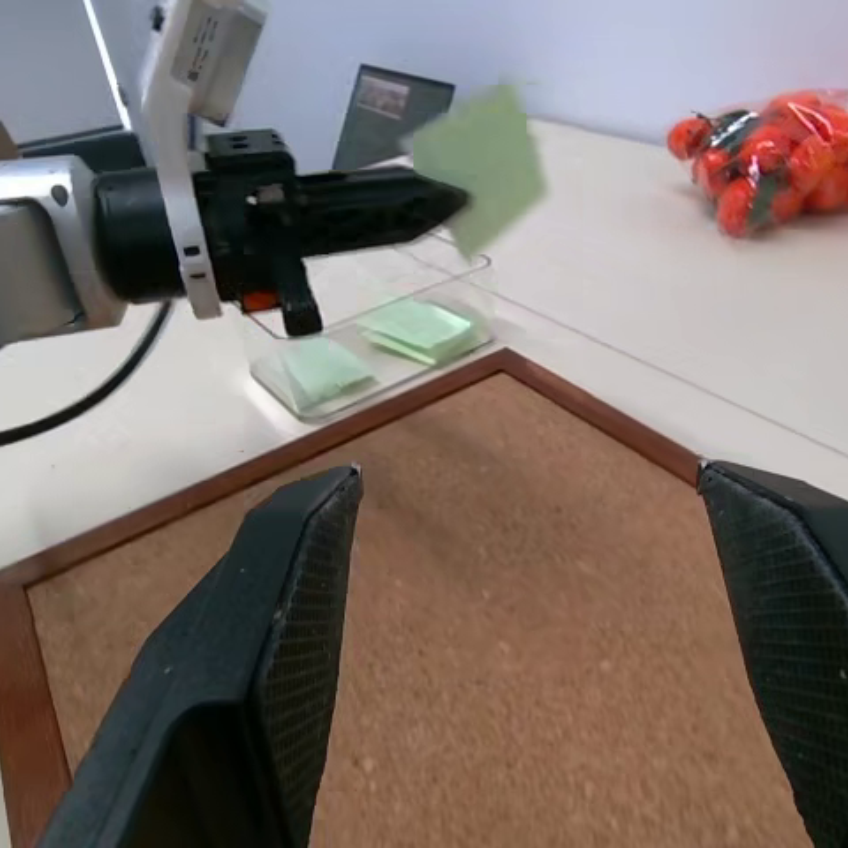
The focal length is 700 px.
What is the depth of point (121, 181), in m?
0.249
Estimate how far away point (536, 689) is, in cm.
23.1
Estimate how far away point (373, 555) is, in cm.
28.8
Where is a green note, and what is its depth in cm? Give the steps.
Location: (486, 163)
Endpoints: (453, 106), (515, 219)
Span in pixels = √((515 − 453)² + (219 − 106)²) = 129 px
Physical span ≈ 5.0 cm
Depth = focal length × physical span / span in pixels = 700 × 5.0 / 129 = 27.1 cm
